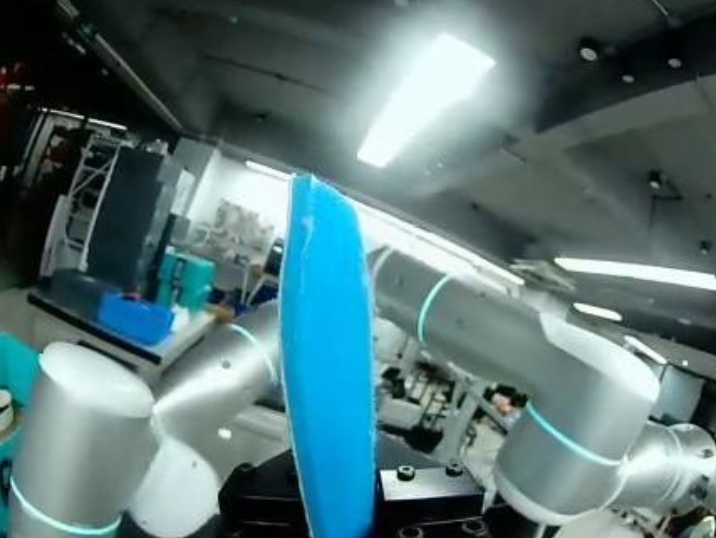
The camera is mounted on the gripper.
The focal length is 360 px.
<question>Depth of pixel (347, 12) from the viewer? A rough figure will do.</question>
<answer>213 cm</answer>
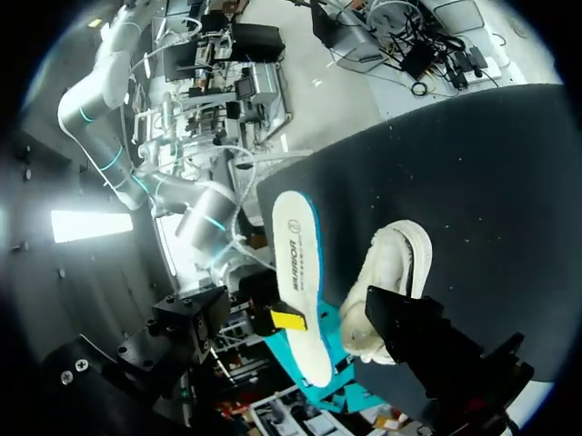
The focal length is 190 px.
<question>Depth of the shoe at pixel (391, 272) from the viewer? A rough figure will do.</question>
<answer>25 cm</answer>
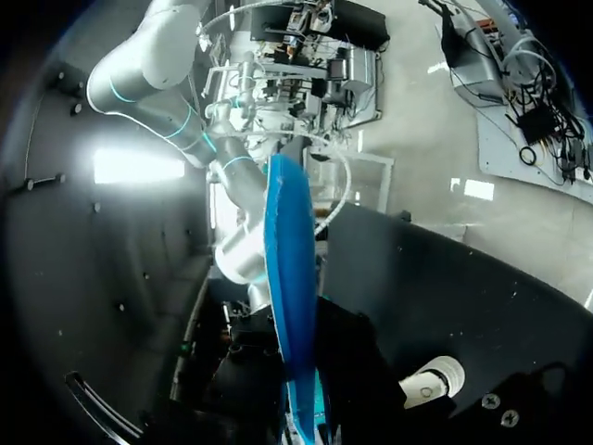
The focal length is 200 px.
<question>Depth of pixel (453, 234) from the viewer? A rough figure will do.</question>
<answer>75 cm</answer>
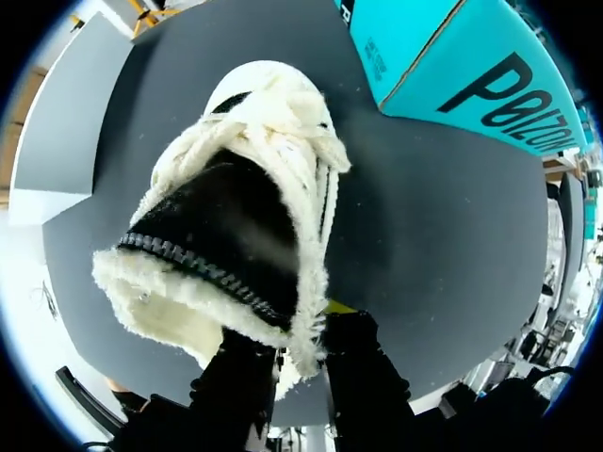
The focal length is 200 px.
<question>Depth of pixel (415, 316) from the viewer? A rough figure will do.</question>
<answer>16 cm</answer>
